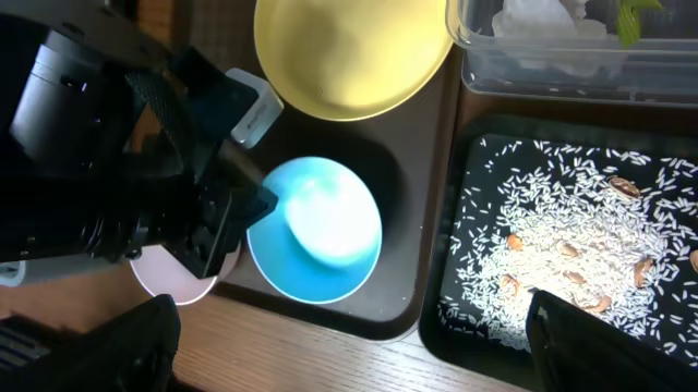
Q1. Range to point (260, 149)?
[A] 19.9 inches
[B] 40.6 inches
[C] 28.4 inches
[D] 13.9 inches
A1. D

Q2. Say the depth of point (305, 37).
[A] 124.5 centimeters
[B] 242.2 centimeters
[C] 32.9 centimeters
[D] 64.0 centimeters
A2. C

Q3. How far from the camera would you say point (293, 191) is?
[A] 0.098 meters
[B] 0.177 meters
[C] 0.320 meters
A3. C

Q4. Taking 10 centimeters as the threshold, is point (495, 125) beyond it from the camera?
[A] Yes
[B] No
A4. A

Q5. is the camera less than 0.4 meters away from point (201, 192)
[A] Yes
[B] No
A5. A

